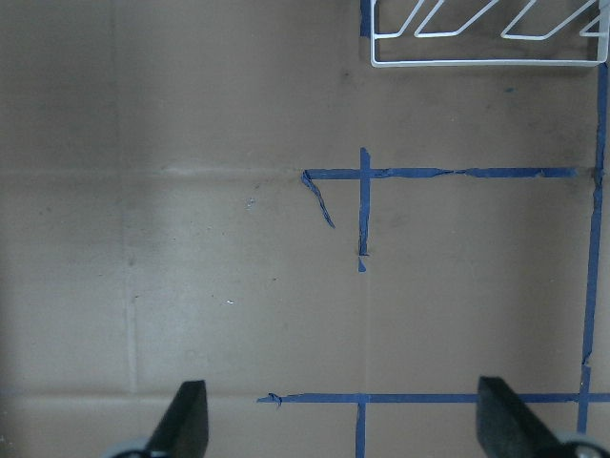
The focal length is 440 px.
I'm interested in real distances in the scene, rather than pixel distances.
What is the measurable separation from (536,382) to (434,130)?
290mm

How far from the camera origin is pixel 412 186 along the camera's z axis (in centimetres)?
45.4

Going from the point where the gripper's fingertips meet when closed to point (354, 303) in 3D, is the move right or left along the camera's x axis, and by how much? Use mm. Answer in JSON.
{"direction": "right", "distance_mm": 38}

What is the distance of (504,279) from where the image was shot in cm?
46.2

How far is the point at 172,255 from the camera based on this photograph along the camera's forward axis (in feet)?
1.53

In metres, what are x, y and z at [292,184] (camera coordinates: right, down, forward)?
(-0.015, -0.046, 0.456)

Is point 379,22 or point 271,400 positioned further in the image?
point 271,400

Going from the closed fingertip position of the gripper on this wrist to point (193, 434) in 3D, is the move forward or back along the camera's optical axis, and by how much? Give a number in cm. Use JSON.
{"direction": "back", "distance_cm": 3.1}

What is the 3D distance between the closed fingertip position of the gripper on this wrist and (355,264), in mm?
306

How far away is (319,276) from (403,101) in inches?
7.76

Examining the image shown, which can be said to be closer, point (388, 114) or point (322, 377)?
point (388, 114)

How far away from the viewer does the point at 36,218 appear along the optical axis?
1.519 feet

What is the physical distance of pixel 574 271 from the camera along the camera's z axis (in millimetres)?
460

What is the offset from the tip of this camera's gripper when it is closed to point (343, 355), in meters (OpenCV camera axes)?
(0.027, 0.077, 0.313)

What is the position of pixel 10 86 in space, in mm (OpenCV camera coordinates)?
(-303, -146, 449)

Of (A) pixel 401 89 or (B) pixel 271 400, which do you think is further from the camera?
(B) pixel 271 400

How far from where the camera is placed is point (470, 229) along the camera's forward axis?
45.8 cm

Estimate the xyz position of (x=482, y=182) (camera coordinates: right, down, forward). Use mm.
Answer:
(179, -47, 452)

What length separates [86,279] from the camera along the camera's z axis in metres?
0.47

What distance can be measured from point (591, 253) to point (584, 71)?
184 mm

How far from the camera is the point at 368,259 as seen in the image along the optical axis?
462 millimetres

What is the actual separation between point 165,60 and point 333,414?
0.41 metres

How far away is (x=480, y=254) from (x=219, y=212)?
274 millimetres

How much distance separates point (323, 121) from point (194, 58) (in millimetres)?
143

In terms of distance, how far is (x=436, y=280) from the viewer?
1.521ft
